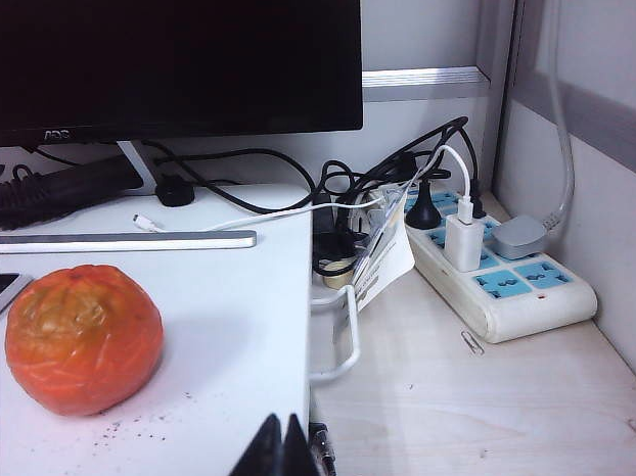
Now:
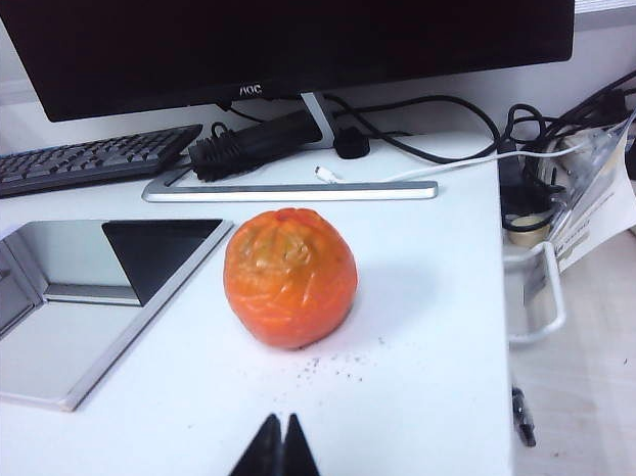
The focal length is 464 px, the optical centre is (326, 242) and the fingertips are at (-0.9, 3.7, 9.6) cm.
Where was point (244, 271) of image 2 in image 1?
[28, 336]
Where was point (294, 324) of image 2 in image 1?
[88, 389]
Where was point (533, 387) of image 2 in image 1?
[336, 419]
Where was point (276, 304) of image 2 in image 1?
[65, 371]
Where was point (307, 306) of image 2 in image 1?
[102, 370]
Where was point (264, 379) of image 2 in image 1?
[55, 452]
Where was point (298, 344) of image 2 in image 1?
[96, 409]
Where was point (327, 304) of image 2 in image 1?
[126, 365]
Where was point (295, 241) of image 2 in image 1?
[87, 301]
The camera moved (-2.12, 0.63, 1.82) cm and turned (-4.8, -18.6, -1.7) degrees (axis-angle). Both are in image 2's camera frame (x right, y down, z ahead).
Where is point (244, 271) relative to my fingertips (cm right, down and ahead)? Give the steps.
In image 1: (28, 336)
Lens distortion: small
Corrected for the turn = (28, 336) rotated by (4.8, 18.6, 1.7) degrees = (210, 281)
Disparity in x = 210 - 244 = -34 px
Pixels from centre = 210 - 326 = -116 px
Depth = (focal length × move right - pixels from centre × move ahead) / disparity = (464 × (-2.12) - (-116) × 1.82) / (-34) = (-983.68 - (-211.12)) / (-34) = -772.56 / (-34) = 22.7 cm
Right of the camera = (x - centre x) × depth / focal length = (244 - 326) × 22.7 / 464 = -4.0 cm
Down from the camera = (y - centre y) × depth / focal length = (271 - 242) × 22.7 / 464 = 1.4 cm
Offset = (right, down, depth) - fingertips = (-4.0, 1.4, 22.7) - (-0.9, 3.7, 9.6) = (-3.1, -2.3, 13.1) cm
Would the fingertips close on that exact spot? no
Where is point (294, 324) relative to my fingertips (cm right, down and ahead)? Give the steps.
In image 1: (88, 389)
Lens distortion: small
Corrected for the turn = (88, 389) rotated by (4.8, 18.6, 1.7) degrees = (256, 330)
Disparity in x = 256 - 294 = -38 px
Pixels from centre = 256 - 326 = -70 px
Depth = (focal length × move right - pixels from centre × move ahead) / disparity = (464 × (-2.12) - (-70) × 1.82) / (-38) = (-983.68 - (-127.4)) / (-38) = -856.28 / (-38) = 22.5 cm
Right of the camera = (x - centre x) × depth / focal length = (294 - 326) × 22.5 / 464 = -1.6 cm
Down from the camera = (y - centre y) × depth / focal length = (324 - 242) × 22.5 / 464 = 4.0 cm
Offset = (right, down, depth) - fingertips = (-1.6, 4.0, 22.5) - (-0.9, 3.7, 9.6) = (-0.7, 0.3, 12.9) cm
Would the fingertips close on that exact spot? no
